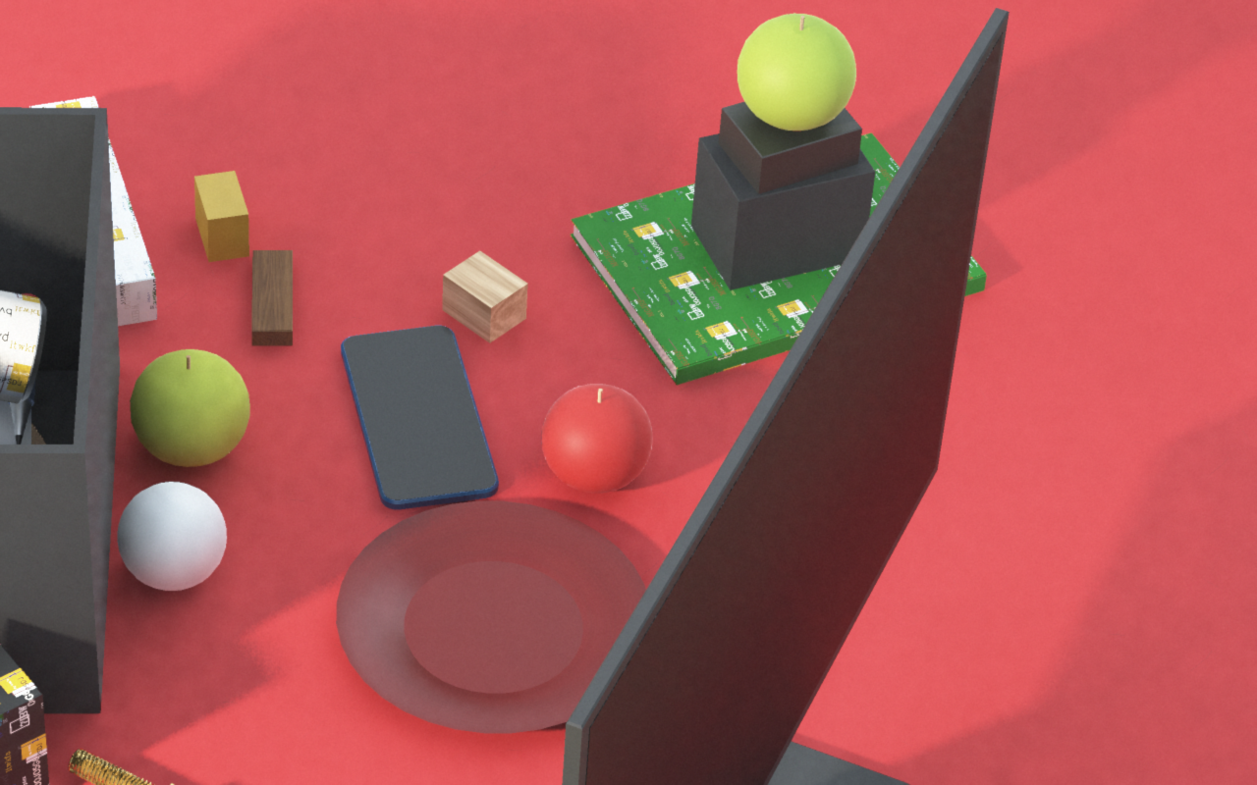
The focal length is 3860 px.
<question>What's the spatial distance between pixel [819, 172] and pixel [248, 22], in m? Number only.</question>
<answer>0.48</answer>
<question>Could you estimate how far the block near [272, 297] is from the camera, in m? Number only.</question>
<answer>2.56</answer>
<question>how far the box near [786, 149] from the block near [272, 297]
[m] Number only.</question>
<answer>0.35</answer>
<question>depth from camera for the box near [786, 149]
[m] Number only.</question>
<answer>2.52</answer>
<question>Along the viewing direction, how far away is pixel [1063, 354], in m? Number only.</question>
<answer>2.58</answer>
